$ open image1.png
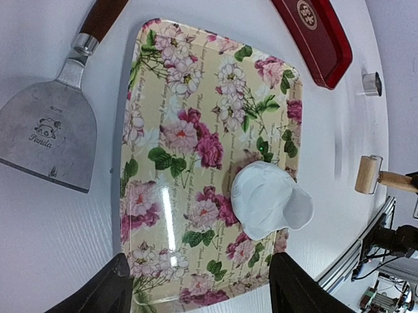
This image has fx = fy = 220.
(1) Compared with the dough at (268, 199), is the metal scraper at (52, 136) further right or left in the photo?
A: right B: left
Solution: B
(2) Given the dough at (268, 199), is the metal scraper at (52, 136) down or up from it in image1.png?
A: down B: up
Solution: B
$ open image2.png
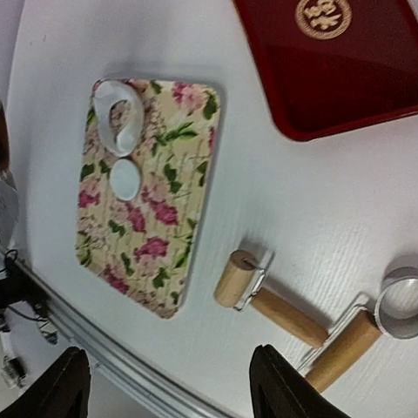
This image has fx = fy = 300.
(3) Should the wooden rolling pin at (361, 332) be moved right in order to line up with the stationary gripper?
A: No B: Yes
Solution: A
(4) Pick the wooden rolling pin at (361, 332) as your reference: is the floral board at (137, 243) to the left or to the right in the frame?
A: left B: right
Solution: A
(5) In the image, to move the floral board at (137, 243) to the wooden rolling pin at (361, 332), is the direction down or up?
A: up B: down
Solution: B
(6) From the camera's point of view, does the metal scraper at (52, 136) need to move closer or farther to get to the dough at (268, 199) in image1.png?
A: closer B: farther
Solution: B
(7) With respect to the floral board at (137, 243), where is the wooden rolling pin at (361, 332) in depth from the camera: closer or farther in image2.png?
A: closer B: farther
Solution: A
